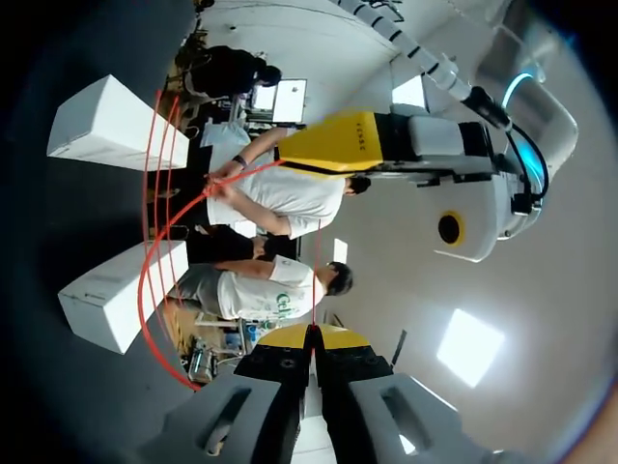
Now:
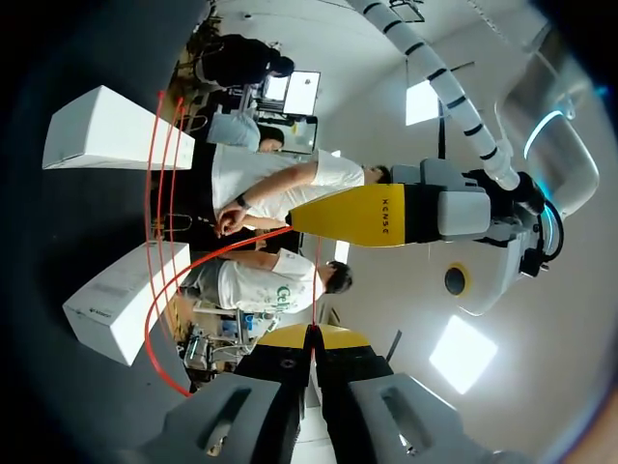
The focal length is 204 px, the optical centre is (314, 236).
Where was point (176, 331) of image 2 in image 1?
[179, 344]
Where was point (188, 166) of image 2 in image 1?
[183, 165]
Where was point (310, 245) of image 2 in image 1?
[308, 250]
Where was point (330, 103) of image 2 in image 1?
[318, 111]
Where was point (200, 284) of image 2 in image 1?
[200, 296]
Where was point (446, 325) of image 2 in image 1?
[450, 319]
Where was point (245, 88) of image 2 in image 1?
[234, 99]
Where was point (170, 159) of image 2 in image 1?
[166, 155]
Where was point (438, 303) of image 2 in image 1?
[440, 296]
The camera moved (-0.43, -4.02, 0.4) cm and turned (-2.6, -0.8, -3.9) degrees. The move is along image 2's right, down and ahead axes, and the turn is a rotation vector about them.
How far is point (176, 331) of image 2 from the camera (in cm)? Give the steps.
In image 1: (179, 344)
Lens distortion: too large to triangulate
Depth ≈ 181.1 cm
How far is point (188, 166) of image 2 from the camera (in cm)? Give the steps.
In image 1: (183, 165)
Lens distortion: too large to triangulate
Depth ≈ 31.7 cm
